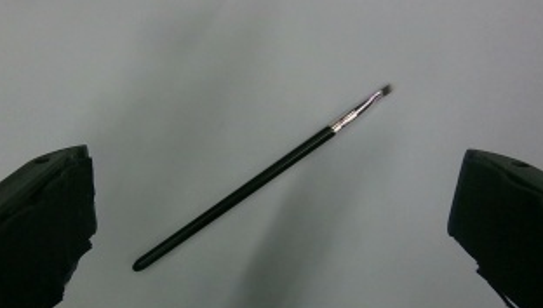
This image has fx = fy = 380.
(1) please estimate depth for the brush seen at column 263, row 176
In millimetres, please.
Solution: 183 millimetres
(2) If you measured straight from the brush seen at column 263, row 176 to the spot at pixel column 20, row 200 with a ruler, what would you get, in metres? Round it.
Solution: 0.13 metres
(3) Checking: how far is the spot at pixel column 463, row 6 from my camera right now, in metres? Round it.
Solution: 0.19 metres
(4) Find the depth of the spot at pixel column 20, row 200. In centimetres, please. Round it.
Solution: 6 centimetres
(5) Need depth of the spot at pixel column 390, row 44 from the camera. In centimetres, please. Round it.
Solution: 19 centimetres
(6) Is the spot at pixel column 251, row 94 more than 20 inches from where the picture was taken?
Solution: no
